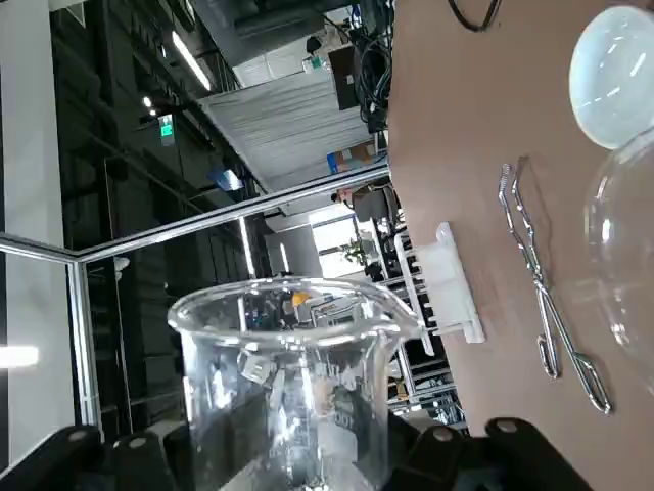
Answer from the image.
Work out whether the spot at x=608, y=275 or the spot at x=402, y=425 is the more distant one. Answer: spot at x=608, y=275
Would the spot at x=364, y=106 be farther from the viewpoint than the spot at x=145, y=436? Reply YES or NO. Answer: YES
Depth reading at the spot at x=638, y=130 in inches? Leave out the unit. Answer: 7.6
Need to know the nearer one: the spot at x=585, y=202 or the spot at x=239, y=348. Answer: spot at x=239, y=348
